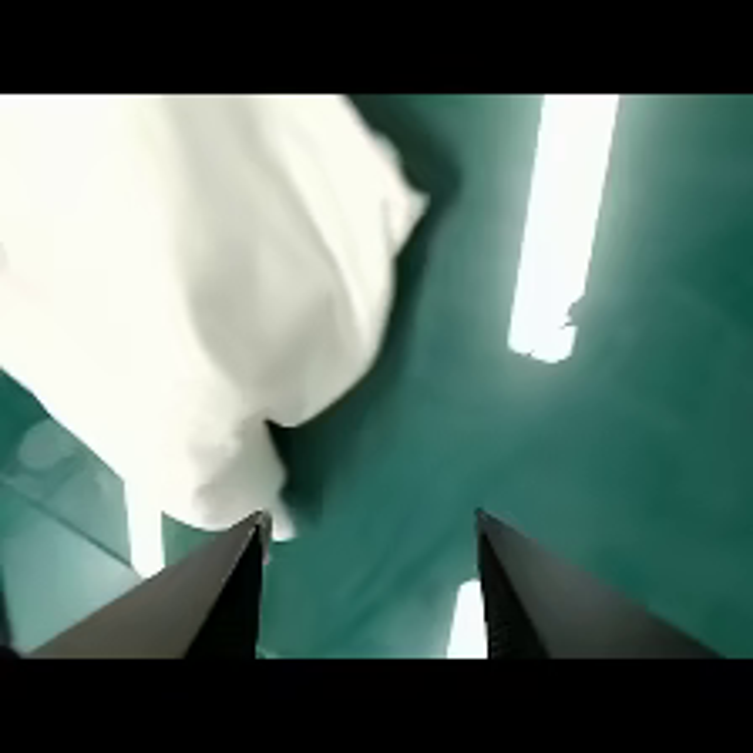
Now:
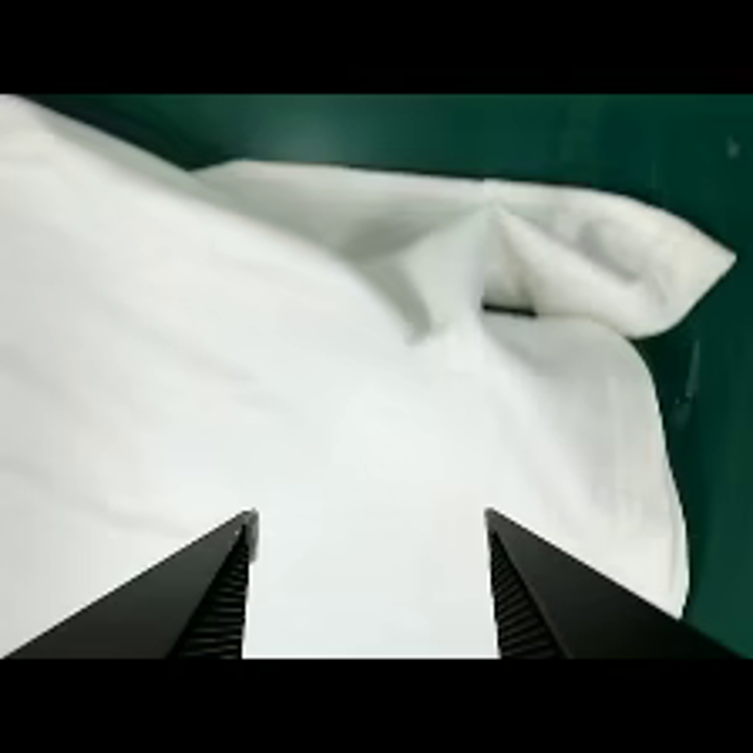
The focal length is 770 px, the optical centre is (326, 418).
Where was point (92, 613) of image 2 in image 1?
on the gripper
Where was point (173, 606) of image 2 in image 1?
on the gripper
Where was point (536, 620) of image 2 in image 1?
on the gripper
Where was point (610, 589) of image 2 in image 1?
on the gripper
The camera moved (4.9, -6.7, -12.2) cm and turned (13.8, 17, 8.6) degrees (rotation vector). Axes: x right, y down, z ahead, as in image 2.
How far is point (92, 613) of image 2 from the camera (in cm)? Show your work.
Same point in image 1: it moves with the camera, so can't triangulate
Depth by eye ≈ 11.8 cm
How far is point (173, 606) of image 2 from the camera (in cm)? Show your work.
Same point in image 1: it moves with the camera, so can't triangulate
Depth by eye ≈ 12.1 cm
